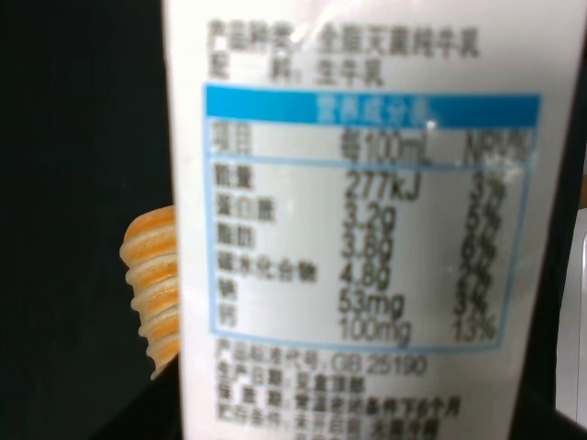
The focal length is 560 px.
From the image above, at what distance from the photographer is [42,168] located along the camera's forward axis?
40.9cm

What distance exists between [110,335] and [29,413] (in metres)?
0.066

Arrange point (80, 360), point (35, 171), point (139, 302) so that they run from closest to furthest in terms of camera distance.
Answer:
point (139, 302) → point (80, 360) → point (35, 171)

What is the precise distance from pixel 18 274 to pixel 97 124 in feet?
0.398

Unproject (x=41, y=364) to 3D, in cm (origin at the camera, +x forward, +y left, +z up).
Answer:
(36.2, 16.1, -9.5)

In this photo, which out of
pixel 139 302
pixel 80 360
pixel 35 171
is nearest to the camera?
pixel 139 302

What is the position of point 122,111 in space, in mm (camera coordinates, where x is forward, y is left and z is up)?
(422, 128, 80)

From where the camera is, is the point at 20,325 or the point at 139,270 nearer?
the point at 139,270

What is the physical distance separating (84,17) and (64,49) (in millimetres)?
29

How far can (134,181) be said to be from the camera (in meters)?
0.406

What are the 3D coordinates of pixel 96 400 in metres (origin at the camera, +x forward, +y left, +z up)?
(0.354, 0.123, -0.115)

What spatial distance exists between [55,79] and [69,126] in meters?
0.041

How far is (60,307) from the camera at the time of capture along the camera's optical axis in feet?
1.231

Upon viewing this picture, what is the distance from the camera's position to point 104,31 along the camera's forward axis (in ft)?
1.423

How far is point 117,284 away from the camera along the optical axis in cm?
38.0

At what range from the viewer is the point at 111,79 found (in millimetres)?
428

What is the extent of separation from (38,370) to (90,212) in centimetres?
11.0

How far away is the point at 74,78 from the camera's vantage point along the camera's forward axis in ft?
1.404

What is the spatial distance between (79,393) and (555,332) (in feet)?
0.993

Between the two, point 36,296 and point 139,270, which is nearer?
point 139,270

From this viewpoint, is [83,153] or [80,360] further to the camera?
[83,153]

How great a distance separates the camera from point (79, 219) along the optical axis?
39.7 cm

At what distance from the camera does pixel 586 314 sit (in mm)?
372
